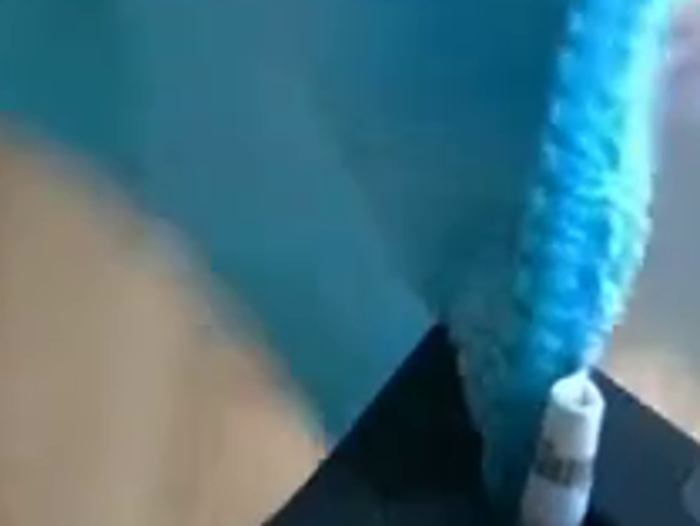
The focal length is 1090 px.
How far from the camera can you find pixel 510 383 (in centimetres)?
8.9

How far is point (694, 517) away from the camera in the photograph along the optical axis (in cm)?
6.6

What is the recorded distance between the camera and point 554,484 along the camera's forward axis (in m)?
0.073

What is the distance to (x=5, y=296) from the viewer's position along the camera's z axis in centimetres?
27.8

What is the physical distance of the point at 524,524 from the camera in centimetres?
7.6

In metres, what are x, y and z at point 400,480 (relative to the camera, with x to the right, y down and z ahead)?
(0.003, 0.014, 0.072)

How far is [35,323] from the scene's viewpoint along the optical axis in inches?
11.24

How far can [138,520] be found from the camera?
327 millimetres

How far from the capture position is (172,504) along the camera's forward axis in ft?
1.088

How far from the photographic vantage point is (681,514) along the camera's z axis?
67 mm
